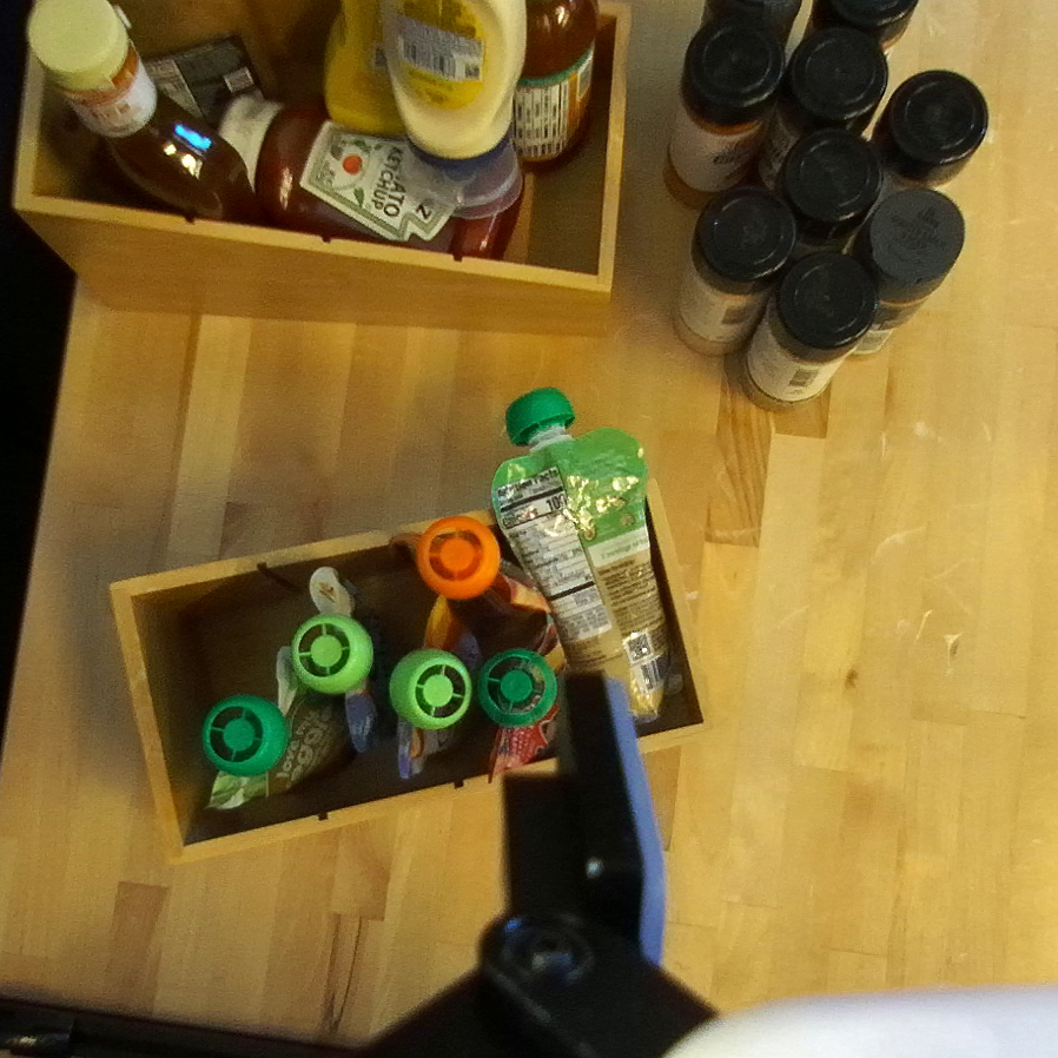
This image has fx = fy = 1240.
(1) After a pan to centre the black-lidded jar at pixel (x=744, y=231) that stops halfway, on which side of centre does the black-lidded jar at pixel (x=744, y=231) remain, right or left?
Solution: Right
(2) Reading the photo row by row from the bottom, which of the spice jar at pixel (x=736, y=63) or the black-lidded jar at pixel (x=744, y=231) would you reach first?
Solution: The black-lidded jar
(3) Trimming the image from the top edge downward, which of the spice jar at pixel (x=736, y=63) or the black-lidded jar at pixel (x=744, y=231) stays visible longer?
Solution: The black-lidded jar
